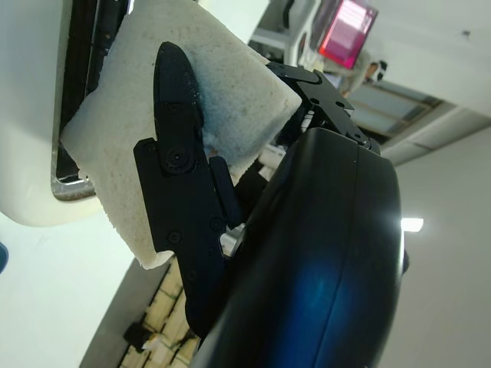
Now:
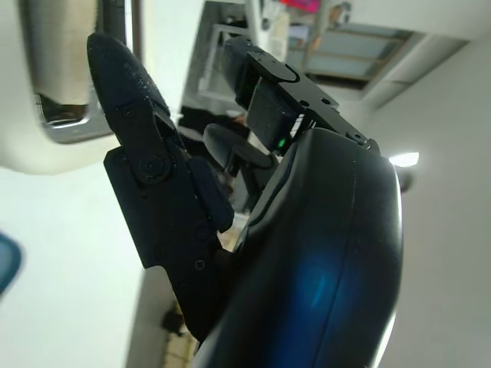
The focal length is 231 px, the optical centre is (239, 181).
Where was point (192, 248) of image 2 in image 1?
on the gripper
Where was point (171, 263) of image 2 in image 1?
on the gripper
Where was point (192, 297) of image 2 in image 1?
on the gripper
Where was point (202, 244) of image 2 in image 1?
on the gripper
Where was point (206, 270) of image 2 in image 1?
on the gripper
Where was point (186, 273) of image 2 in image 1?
on the gripper
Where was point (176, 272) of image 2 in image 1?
on the gripper
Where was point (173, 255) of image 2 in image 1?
on the gripper
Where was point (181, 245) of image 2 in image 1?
on the gripper
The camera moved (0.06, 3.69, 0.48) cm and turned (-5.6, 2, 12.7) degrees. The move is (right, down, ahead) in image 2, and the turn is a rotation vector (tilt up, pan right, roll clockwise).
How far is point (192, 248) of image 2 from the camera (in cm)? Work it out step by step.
Same point in image 1: it moves with the camera, so can't triangulate
Depth by eye ~ 7.2 cm
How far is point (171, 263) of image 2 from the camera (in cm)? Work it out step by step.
Same point in image 1: it moves with the camera, so can't triangulate
Depth by eye ~ 7.2 cm
